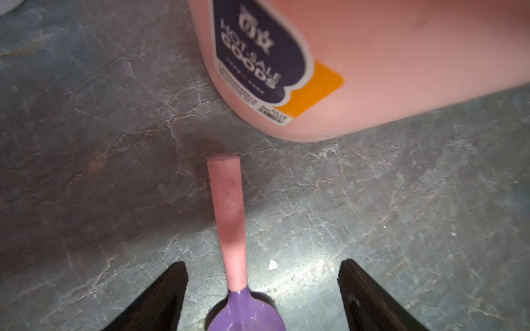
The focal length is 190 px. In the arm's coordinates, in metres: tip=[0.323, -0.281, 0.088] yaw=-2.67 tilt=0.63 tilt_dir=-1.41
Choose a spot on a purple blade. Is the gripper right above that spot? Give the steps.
Purple blade: pixel (247, 314)
Going straight down, the gripper lands at: (247, 239)
Error right in the image ≈ 0.002 m
Error up in the image ≈ -0.059 m
Image right, in the arm's axes = (cos(yaw), sin(yaw)) = (cos(-2.67), sin(-2.67)) = (-0.891, -0.454)
Image up, in the arm's axes = (-sin(yaw), cos(yaw)) = (0.454, -0.891)
Move = error right · image right + error up · image up = 0.002 · (-0.891, -0.454) + (-0.059) · (0.454, -0.891) = (-0.029, 0.052) m
New position = tip + move = (0.323, -0.281) + (-0.029, 0.052) = (0.294, -0.229) m
Distance to move = √((-0.029)² + 0.052²) = 0.060 m
Lined up (within 0.02 m)? 0.060 ≥ 0.02, so no
